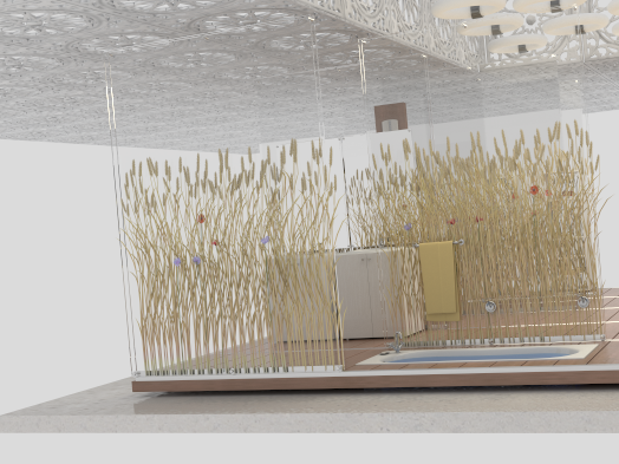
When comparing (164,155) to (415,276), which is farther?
(415,276)

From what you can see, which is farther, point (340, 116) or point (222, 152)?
point (340, 116)

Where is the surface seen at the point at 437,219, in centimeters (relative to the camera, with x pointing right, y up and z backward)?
(105, 11, -857)

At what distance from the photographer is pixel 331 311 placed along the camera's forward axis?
7.62 metres

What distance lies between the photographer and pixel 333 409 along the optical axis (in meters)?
7.06

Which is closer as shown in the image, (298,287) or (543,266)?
(298,287)

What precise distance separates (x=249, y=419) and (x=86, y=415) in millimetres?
1351

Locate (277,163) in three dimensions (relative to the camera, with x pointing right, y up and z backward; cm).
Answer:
(-24, 51, -775)

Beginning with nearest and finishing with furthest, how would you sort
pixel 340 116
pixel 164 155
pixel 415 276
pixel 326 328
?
pixel 326 328, pixel 164 155, pixel 415 276, pixel 340 116

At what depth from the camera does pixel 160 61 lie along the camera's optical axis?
26.6 ft

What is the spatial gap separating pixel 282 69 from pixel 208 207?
120 centimetres

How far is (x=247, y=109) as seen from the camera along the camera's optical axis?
308 inches

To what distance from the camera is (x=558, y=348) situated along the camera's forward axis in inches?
313

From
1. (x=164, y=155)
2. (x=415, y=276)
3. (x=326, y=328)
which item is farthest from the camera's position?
(x=415, y=276)

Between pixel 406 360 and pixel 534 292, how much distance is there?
1.14m

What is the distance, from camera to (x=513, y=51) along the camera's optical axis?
8.26 m

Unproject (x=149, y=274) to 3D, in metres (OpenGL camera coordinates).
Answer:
(-1.26, -0.33, -8.23)

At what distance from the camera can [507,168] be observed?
832 centimetres

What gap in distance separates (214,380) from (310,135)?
2.04 meters

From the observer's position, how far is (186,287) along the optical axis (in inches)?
319

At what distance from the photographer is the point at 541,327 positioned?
8.26 metres

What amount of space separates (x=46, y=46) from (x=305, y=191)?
2.82 meters

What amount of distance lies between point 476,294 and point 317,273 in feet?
5.05
